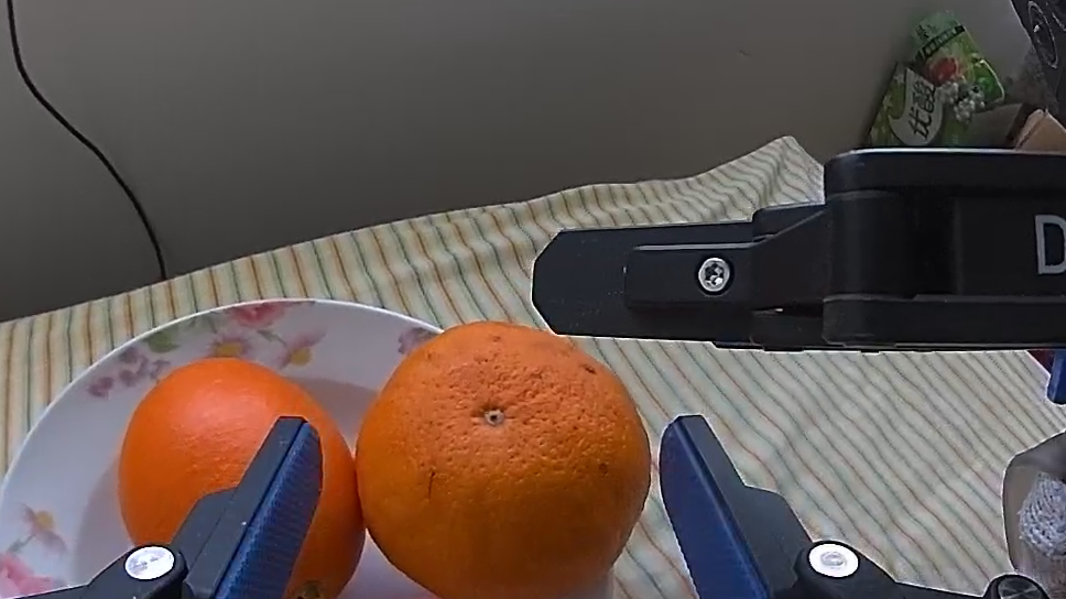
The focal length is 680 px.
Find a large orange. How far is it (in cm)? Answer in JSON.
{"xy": [501, 447], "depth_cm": 14.2}
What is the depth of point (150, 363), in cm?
20.7
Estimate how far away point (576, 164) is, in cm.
55.4
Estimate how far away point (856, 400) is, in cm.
26.4
